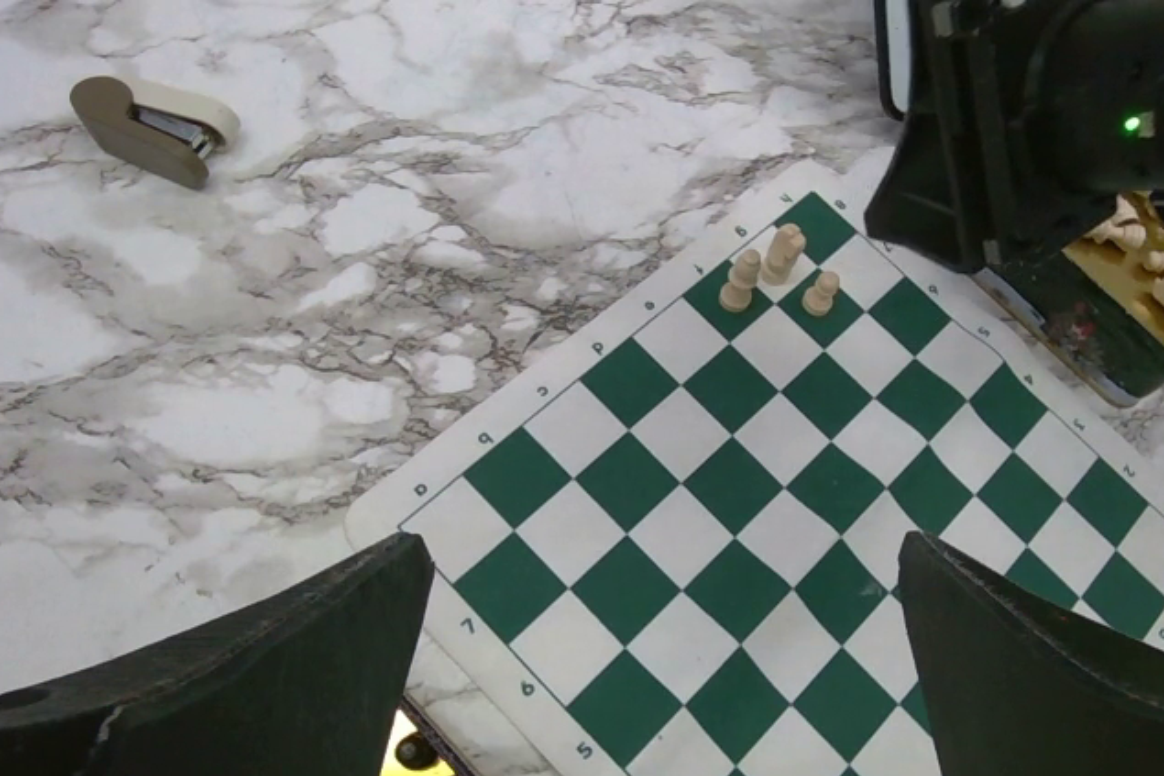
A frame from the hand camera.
the stapler - width: 4 centimetres
3D dist the stapler at column 156, row 123 to the board at column 668, row 503: 31 centimetres
camera range to the pale beige pawn at column 748, row 265: 40 centimetres
